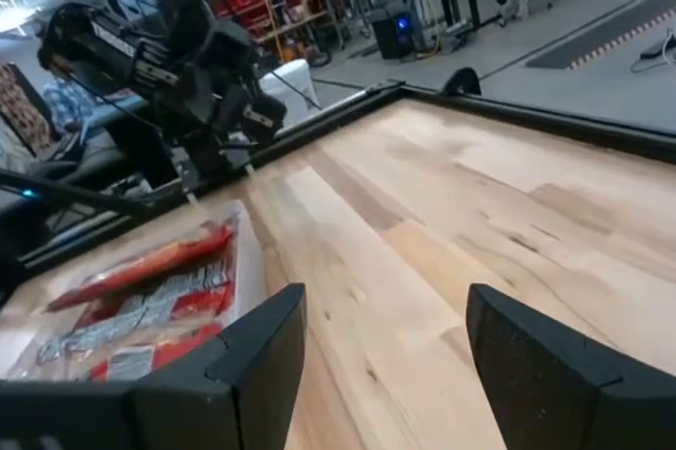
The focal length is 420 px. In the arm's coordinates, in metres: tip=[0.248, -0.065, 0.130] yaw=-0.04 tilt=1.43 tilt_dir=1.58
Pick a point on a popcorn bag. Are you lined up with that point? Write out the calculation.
Popcorn bag: pixel (156, 305)
Going straight down, the gripper lands: below the image
Offset right in the image ≈ -0.209 m
Offset up in the image ≈ 0.180 m
Image right, in the arm's axes = (cos(yaw), sin(yaw)) = (cos(-0.04), sin(-0.04)) = (0.999, -0.040)
Image up, in the arm's axes = (-sin(yaw), cos(yaw)) = (0.040, 0.999)
Move = offset right · image right + offset up · image up = -0.209 · (0.999, -0.040) + 0.180 · (0.040, 0.999) = (-0.202, 0.188) m
Goal = tip + move = (0.248, -0.065) + (-0.202, 0.188) = (0.046, 0.123) m
Length of the move = √((-0.202)² + 0.188²) = 0.276 m
Lined up (within 0.02 m)? 0.276 ≥ 0.02, so no
